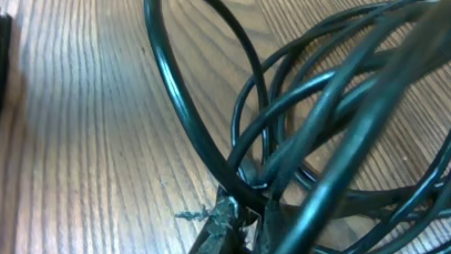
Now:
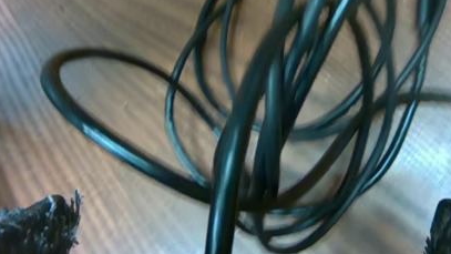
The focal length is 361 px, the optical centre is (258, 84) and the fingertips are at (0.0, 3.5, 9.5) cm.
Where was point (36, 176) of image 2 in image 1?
[45, 218]
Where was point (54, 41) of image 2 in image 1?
[123, 81]
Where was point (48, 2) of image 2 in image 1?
[133, 39]
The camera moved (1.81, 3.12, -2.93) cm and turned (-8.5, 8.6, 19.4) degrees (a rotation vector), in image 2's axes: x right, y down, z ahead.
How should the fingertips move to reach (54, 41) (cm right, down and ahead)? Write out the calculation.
Same point in image 1: (123, 81)
Lens distortion: small
Corrected for the turn = (123, 81) rotated by (8.5, -8.6, -19.4) degrees = (56, 84)
Shift in y = 84 - 41 = 43 px
Pixels from centre = 84 - 84 = 0 px
Depth = (focal length × move down - pixels from centre × move ahead) / shift = (361 × 3.12 - 0 × (-2.93)) / 43 = (1126.32 - 0) / 43 = 1126.32 / 43 = 26.2 cm
Right of the camera ≈ -14.9 cm
Down from the camera ≈ -3.2 cm
From the fingertips = (right, down, depth) - fingertips = (-14.9, -3.2, 26.2) - (0.0, 3.5, 9.5) = (-14.9, -6.7, 16.7) cm
Between the fingers? no
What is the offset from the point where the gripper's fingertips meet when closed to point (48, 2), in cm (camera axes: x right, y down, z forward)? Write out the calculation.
Same point in image 1: (133, 39)
Lens distortion: small
Corrected for the turn = (133, 39) rotated by (8.5, -8.6, -19.4) degrees = (47, 38)
Shift in y = 38 - 2 = 36 px
Pixels from centre = 38 - 84 = -46 px
Depth = (focal length × move down - pixels from centre × move ahead) / shift = (361 × 3.12 - (-46) × (-2.93)) / 36 = (1126.32 - 134.78) / 36 = 991.54 / 36 = 27.5 cm
Right of the camera ≈ -16.2 cm
Down from the camera ≈ -6.3 cm
From the fingertips = (right, down, depth) - fingertips = (-16.2, -6.3, 27.5) - (0.0, 3.5, 9.5) = (-16.2, -9.8, 18.0) cm
Between the fingers? no
